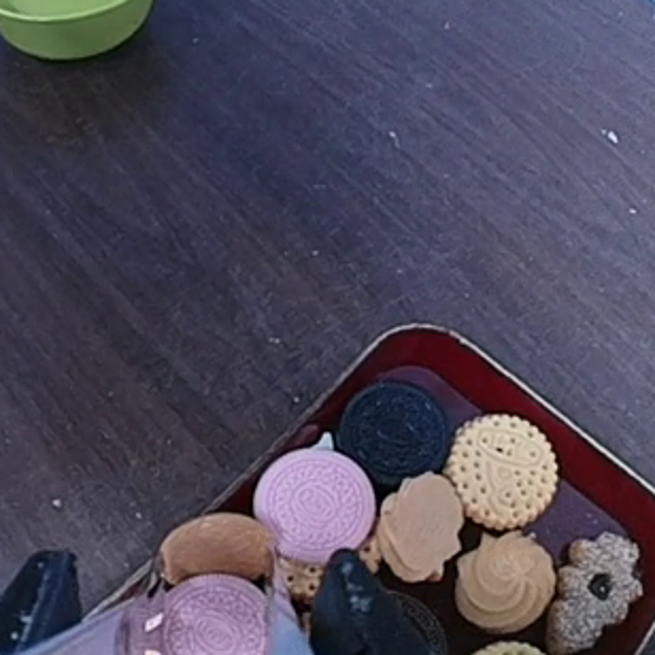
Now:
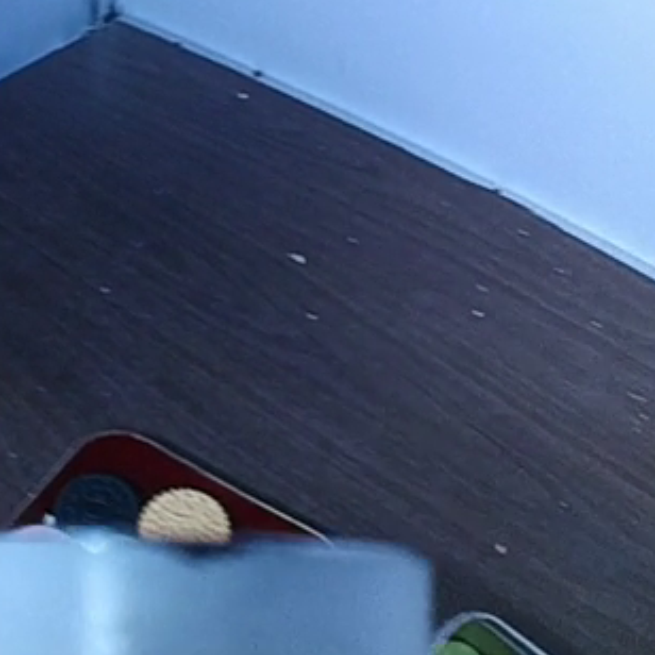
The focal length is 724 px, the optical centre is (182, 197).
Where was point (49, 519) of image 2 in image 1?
[328, 438]
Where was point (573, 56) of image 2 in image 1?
out of view
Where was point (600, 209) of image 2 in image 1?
out of view
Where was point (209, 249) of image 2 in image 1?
[514, 106]
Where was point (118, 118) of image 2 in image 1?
out of view
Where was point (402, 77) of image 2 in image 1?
out of view
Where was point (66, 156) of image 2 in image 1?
out of view
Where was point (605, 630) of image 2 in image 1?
out of view
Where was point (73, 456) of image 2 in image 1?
[371, 354]
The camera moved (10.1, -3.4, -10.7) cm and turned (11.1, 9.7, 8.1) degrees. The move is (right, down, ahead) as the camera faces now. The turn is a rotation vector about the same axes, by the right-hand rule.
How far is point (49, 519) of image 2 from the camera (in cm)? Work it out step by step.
Same point in image 1: (328, 438)
Lens distortion: too large to triangulate
Depth: about 36.5 cm
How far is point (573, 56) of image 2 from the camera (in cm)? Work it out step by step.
Same point in image 1: out of view, so can't triangulate
Depth: about 50.1 cm
